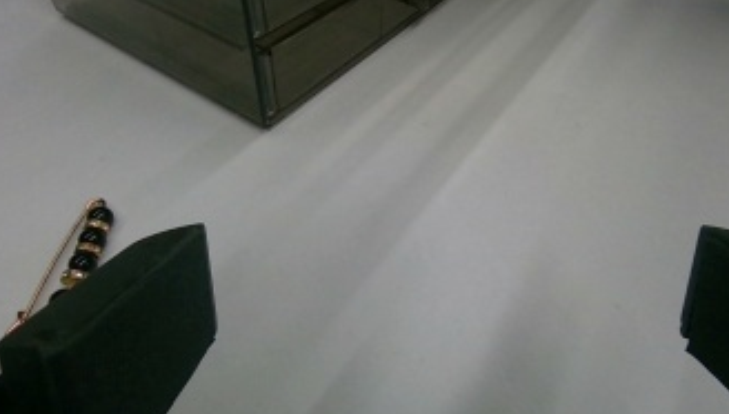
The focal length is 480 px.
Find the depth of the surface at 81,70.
219 mm
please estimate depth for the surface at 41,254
160 mm
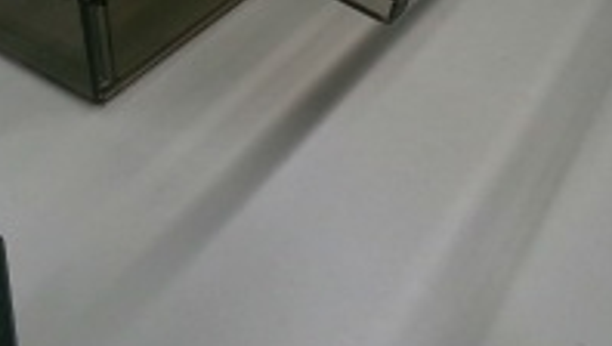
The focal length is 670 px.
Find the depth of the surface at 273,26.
235 mm
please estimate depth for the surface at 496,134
211 mm
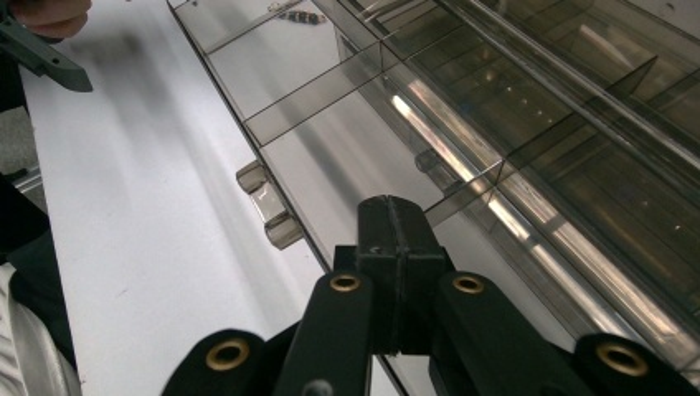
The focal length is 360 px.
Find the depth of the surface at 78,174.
249 mm
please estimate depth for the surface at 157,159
246 mm
